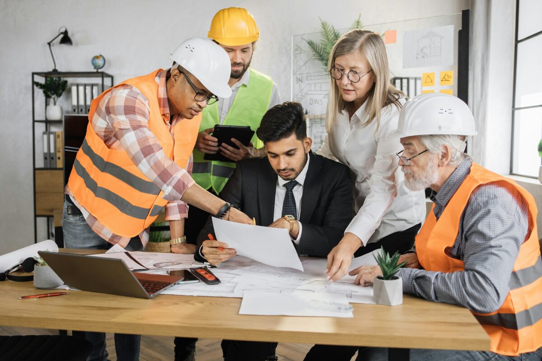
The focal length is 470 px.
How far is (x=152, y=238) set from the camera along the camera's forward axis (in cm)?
454

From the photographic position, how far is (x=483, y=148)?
14.0 ft

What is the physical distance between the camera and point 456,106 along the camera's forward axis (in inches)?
56.0

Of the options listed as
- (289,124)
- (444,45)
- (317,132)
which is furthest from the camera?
(317,132)

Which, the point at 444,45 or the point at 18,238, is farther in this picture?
the point at 18,238

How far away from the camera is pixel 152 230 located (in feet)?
13.6

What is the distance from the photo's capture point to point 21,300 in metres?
1.33

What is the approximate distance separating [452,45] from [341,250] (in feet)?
8.82

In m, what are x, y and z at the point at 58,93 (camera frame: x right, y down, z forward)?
(-2.24, -0.92, 4.99)

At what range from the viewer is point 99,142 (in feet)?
6.20

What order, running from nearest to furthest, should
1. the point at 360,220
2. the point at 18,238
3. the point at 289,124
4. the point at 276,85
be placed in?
1. the point at 360,220
2. the point at 289,124
3. the point at 276,85
4. the point at 18,238

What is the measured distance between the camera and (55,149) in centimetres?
500

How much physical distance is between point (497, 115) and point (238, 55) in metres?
2.92

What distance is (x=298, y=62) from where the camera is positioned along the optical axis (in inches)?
179

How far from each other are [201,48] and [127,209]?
0.70 meters

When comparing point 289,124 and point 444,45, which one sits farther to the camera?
point 444,45

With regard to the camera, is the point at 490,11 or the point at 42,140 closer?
the point at 490,11

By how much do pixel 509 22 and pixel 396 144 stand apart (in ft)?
10.2

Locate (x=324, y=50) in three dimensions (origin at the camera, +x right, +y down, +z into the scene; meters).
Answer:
(0.50, -1.23, 4.47)

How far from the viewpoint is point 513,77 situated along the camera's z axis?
4.17 meters

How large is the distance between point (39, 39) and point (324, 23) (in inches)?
123

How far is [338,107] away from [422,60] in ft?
6.52

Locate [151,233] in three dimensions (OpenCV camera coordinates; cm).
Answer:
(-114, 51, 453)
